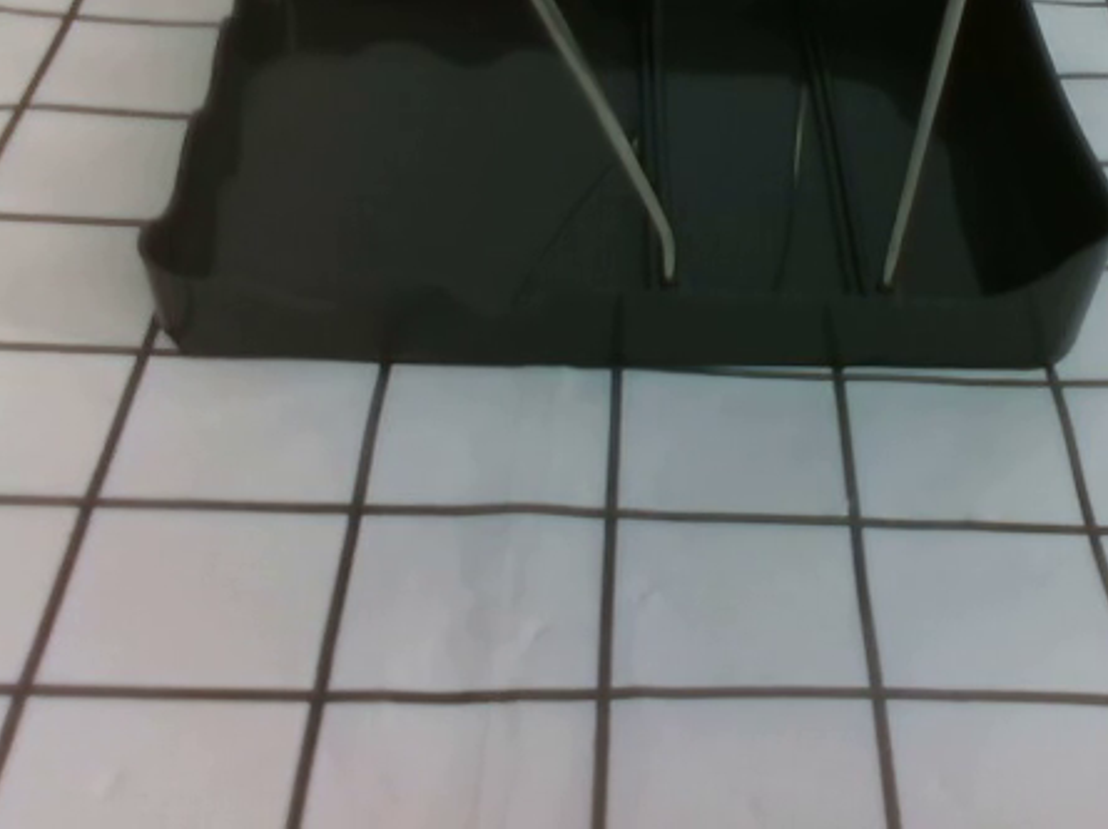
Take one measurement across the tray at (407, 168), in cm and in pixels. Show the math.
Actual span ≈ 21.8 cm
Opposite edges: (185, 140), (1086, 140)
Span in the image = 1086 − 185 = 901 px
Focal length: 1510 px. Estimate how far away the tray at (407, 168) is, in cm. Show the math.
Depth = focal length × actual span ÷ span in the image = 1510 × 21.8 ÷ 901 = 36.5 cm
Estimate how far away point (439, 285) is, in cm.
32.1
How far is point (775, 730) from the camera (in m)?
0.28
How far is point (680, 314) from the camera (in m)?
0.33
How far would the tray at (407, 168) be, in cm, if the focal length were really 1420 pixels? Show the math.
Depth = focal length × actual span ÷ span in the image = 1420 × 21.8 ÷ 901 = 34.4 cm
